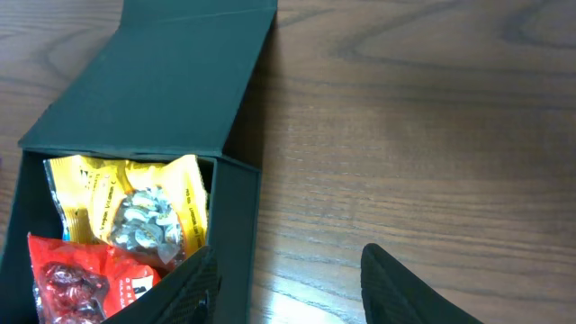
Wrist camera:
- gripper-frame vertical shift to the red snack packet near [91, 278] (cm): down by 10.8
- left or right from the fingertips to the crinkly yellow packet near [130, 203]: left
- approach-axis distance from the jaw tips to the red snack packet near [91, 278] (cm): 9.6
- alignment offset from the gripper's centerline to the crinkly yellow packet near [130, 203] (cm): left by 13.0, down by 6.2
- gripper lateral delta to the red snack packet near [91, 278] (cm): left by 15.4
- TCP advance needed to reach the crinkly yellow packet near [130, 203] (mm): 133
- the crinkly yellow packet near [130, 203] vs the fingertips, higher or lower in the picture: higher
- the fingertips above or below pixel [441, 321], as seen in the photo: above
